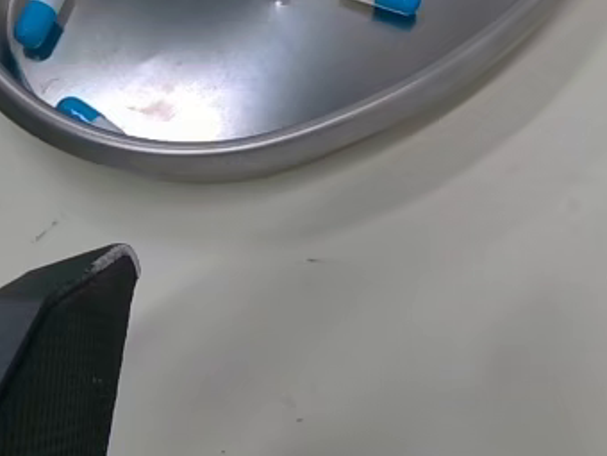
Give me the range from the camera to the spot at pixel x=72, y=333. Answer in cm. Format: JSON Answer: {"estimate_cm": 7.7}
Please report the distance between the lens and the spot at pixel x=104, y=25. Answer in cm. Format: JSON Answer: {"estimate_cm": 17.8}
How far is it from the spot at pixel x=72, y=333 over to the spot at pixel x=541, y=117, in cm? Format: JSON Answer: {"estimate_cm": 12.9}
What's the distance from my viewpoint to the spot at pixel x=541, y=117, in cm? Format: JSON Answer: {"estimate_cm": 16.8}
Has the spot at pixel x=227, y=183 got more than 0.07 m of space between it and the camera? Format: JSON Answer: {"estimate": true}
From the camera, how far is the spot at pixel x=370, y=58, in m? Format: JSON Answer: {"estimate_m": 0.176}
